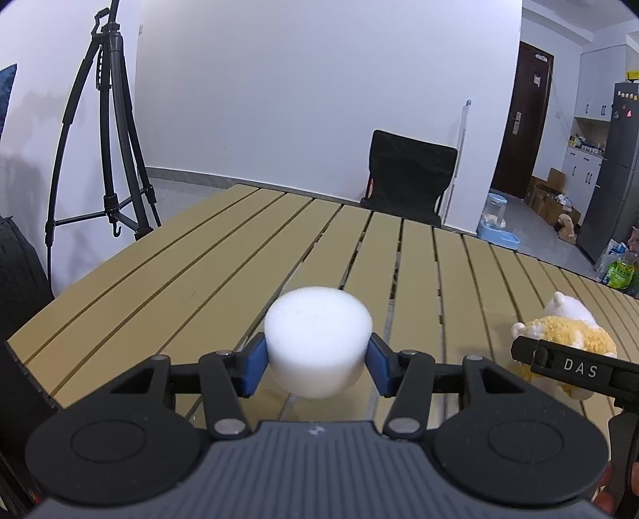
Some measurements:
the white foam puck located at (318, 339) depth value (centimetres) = 12.7
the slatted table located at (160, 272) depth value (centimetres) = 31.8
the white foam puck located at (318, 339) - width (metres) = 0.046
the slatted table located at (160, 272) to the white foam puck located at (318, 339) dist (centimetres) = 26.8
